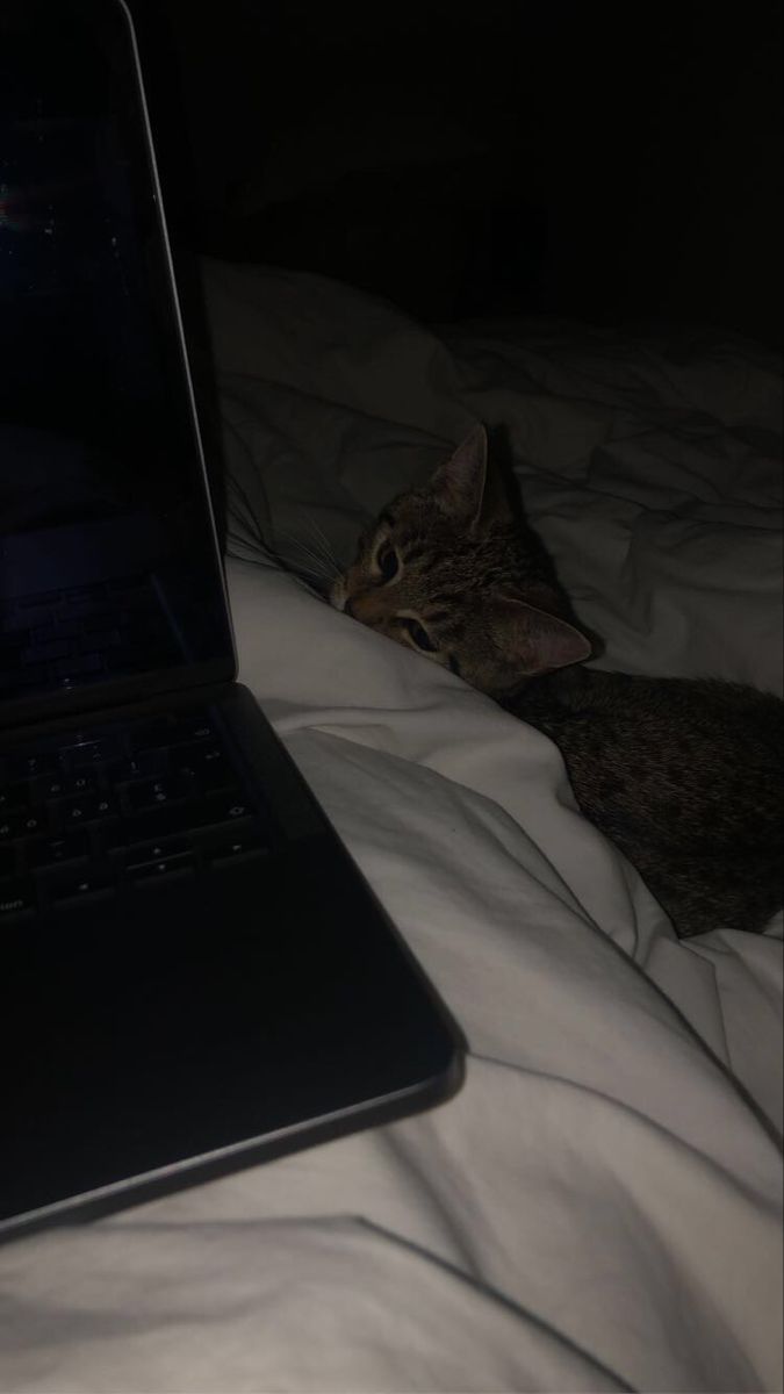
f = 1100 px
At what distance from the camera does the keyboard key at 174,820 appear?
29.1 centimeters.
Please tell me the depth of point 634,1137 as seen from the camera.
25.3 centimeters.
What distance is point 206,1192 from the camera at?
24.1 centimeters.
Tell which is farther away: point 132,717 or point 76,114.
Point 132,717.
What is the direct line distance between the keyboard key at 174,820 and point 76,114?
17.9 centimeters.
